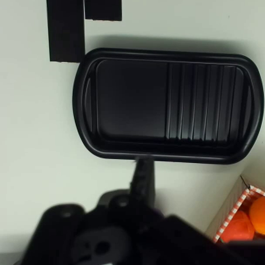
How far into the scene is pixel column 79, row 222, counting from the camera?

10.8 cm

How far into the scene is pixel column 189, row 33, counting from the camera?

42.4 cm

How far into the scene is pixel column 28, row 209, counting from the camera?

54.3 cm

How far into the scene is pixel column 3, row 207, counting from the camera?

54.9 cm

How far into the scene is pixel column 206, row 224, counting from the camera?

50.3 cm

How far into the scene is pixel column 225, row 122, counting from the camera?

44.7 cm

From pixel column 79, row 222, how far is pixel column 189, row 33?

36.8 cm

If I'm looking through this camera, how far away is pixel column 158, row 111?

45.9 cm

